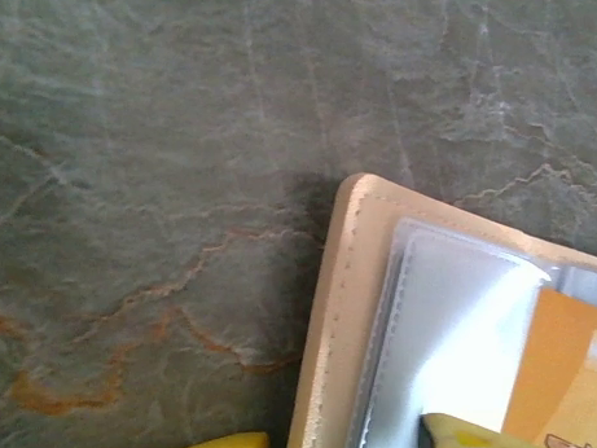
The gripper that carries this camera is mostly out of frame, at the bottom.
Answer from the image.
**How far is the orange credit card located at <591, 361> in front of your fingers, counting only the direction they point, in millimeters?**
38 millimeters

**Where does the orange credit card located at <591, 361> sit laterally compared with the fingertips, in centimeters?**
right 6.3 centimeters

